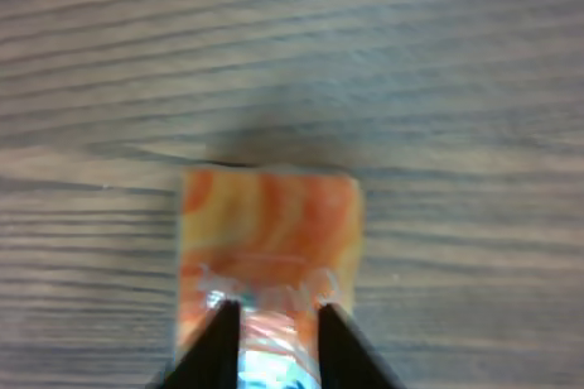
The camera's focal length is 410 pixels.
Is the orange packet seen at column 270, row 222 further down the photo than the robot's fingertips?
No.
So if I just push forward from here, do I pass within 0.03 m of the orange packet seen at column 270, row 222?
yes
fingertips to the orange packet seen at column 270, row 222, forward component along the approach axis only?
Projected onto the approach axis, the distance from the fingertips to the orange packet seen at column 270, row 222 comes to 0.03 m.
